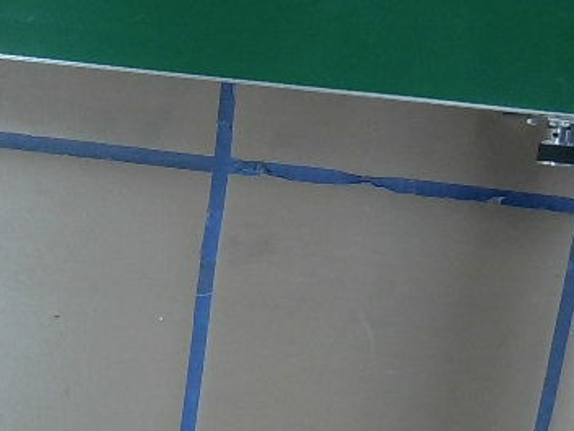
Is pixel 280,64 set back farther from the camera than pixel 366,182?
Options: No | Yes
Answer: No
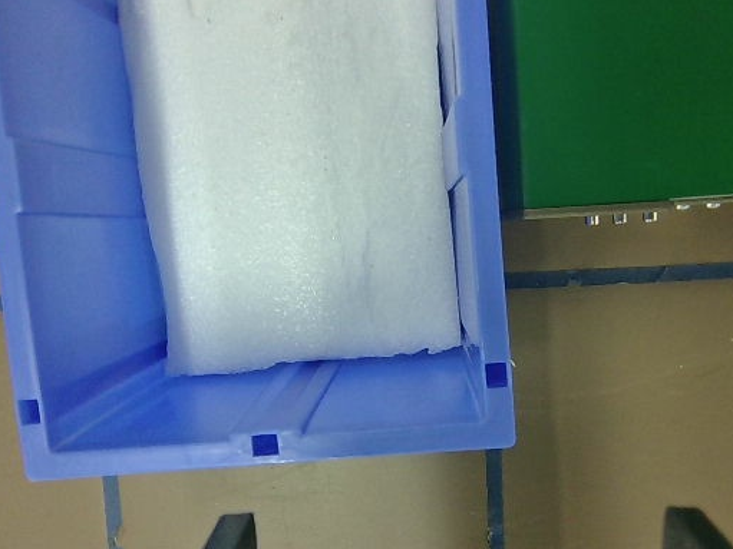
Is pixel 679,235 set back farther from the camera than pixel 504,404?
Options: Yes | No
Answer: Yes
